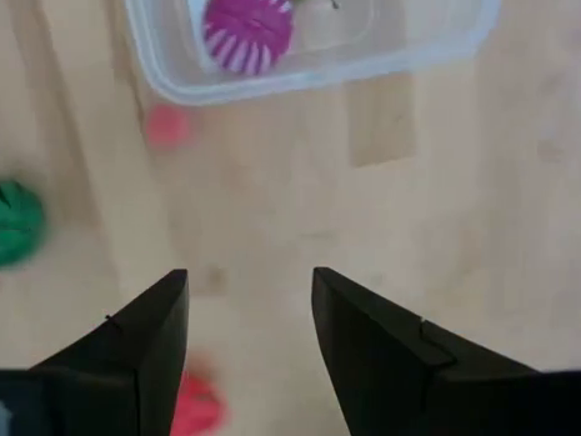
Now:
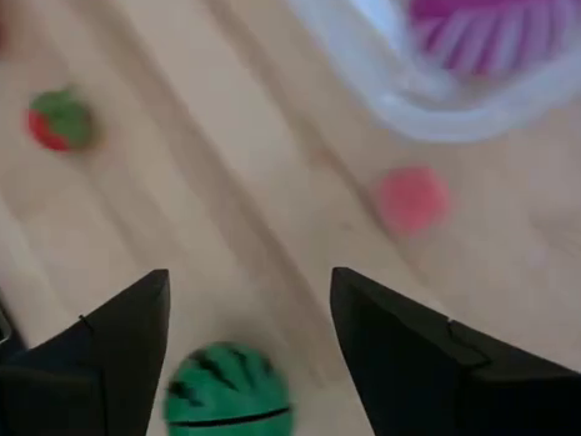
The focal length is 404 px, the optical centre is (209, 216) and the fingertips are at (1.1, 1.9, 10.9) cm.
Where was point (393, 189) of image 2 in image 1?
[158, 117]
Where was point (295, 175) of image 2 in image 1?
[103, 79]
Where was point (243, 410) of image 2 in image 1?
[8, 218]
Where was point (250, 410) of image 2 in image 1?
[15, 219]
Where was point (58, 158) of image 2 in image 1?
out of view
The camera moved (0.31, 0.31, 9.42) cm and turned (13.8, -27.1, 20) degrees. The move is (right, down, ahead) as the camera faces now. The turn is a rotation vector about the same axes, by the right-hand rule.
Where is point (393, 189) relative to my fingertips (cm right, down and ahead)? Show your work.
Same point in image 1: (158, 117)
Lens distortion: small
With the camera's turn undone = (158, 117) rotated by (-13.8, 27.1, -20) degrees = (336, 204)
Disparity in x = 336 - 393 = -57 px
Pixels from centre = 336 - 209 = 127 px
Depth = (focal length * move right - pixels from centre * move ahead) / disparity = (404 * 0.31 - 127 * 9.42) / (-57) = (125.24 - 1196.34) / (-57) = -1071.1 / (-57) = 18.8 cm
Right of the camera = (x - centre x) * depth / focal length = (393 - 209) * 18.8 / 404 = 8.6 cm
Down from the camera = (y - centre y) * depth / focal length = (189 - 216) * 18.8 / 404 = -1.3 cm
From the fingertips = (right, down, depth) - fingertips = (8.6, -1.3, 18.8) - (1.1, 1.9, 10.9) = (7.5, -3.2, 7.9) cm
Between the fingers? no
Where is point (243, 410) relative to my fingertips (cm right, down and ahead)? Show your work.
Same point in image 1: (8, 218)
Lens distortion: small
With the camera's turn undone = (8, 218) rotated by (-13.8, 27.1, -20) degrees = (235, 345)
Disparity in y = 345 - 410 = -65 px
Pixels from centre = 345 - 216 = 129 px
Depth = (focal length * move down - pixels from centre * move ahead) / disparity = (404 * 0.31 - 129 * 9.42) / (-65) = (125.24 - 1215.18) / (-65) = -1089.94 / (-65) = 16.8 cm
Right of the camera = (x - centre x) * depth / focal length = (243 - 209) * 16.8 / 404 = 1.4 cm
Down from the camera = (y - centre y) * depth / focal length = (410 - 216) * 16.8 / 404 = 8.1 cm
From the fingertips = (right, down, depth) - fingertips = (1.4, 8.1, 16.8) - (1.1, 1.9, 10.9) = (0.3, 6.2, 5.9) cm
Between the fingers? no
